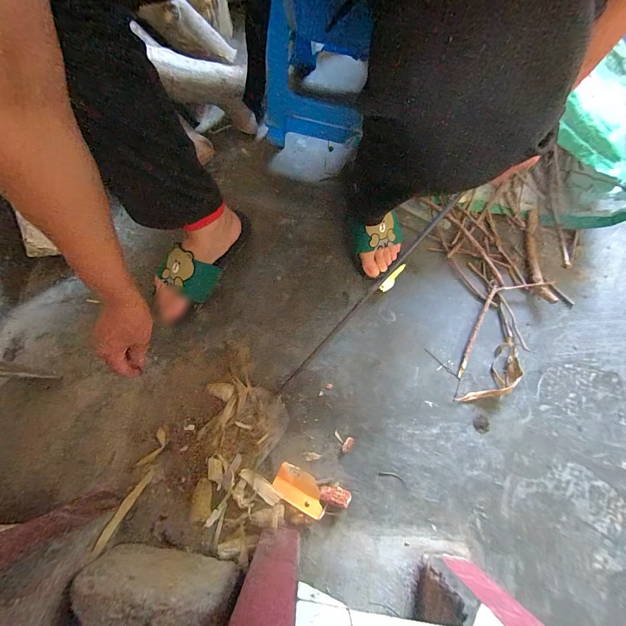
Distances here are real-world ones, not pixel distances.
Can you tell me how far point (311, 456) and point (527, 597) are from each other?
35.4cm

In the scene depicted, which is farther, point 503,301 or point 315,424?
point 503,301

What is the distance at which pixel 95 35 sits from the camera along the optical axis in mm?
283

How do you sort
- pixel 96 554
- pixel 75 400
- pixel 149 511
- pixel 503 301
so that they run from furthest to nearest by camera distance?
pixel 503 301
pixel 75 400
pixel 149 511
pixel 96 554

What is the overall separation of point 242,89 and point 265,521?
0.78m

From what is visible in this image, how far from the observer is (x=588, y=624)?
1.428ft

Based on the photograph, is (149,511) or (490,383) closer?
(149,511)

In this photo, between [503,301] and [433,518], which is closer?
[433,518]

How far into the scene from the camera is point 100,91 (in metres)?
0.31

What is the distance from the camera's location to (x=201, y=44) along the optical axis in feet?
2.07

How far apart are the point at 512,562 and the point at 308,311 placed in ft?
1.61

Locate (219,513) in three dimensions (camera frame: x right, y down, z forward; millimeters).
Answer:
(-136, 292, 449)

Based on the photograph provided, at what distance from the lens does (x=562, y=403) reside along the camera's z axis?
0.53 meters

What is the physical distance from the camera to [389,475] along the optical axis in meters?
0.48

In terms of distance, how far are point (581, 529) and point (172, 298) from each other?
0.76 meters

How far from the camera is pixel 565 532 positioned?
472 millimetres

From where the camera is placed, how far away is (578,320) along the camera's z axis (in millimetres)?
575

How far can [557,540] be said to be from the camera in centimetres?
46.9

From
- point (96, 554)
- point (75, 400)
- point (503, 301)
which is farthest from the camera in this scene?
point (503, 301)

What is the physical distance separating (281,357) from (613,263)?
2.259ft

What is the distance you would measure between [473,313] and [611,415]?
10.88 inches

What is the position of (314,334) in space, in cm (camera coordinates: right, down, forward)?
(0.3, 3.8, 55.5)

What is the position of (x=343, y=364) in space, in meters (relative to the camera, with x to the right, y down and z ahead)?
(0.053, 0.089, 0.534)
